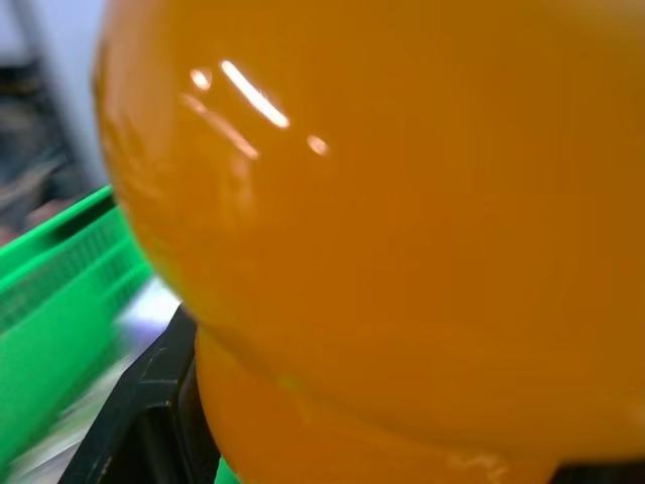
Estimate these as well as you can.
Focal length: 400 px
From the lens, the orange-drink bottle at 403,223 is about 6 cm away.
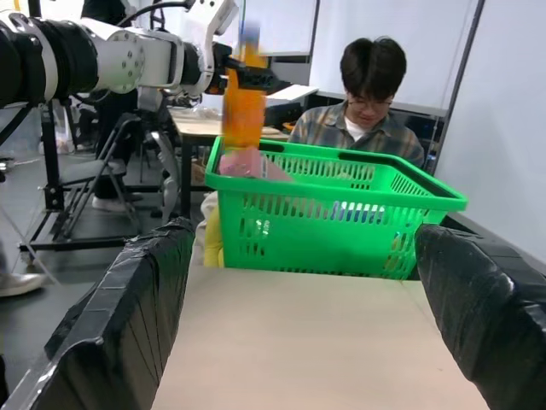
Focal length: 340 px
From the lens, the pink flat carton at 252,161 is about 52 cm away.
